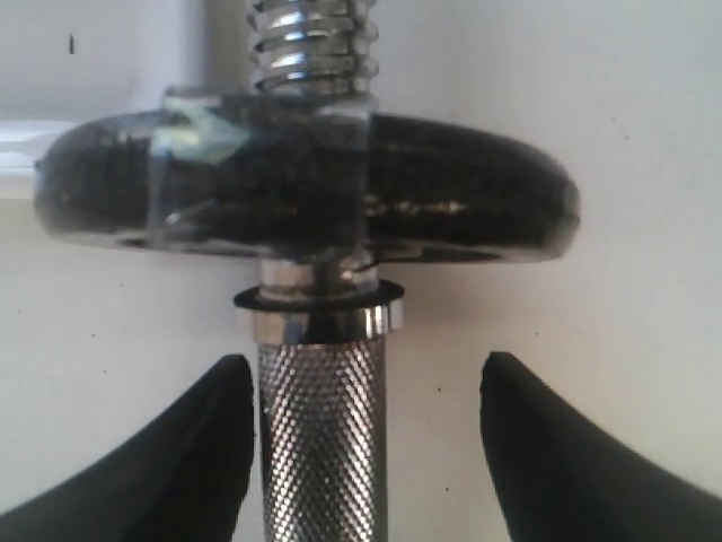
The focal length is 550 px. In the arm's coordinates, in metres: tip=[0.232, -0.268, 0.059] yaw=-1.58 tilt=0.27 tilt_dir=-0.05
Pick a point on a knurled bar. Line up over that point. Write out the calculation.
Knurled bar: at (322, 440)
Spot straight below the gripper: (366, 394)
Gap right in the picture ≈ -0.008 m
Gap up in the picture ≈ -0.001 m
Picture right, in the arm's axes = (cos(yaw), sin(yaw)) = (cos(-1.58), sin(-1.58)) = (-0.009, -1.000)
Picture up, in the arm's axes = (-sin(yaw), cos(yaw)) = (1.000, -0.009)
Move = gap right × picture right + gap up × picture up = -0.008 × (-0.009, -1.000) + (-0.001) × (1.000, -0.009) = (-0.001, 0.008) m
Goal = tip + move = (0.232, -0.268) + (-0.001, 0.008) = (0.231, -0.260) m
Length of the move = √((-0.001)² + 0.008²) = 0.008 m
Lined up already (within 0.02 m)? 0.008 < 0.02, so yes
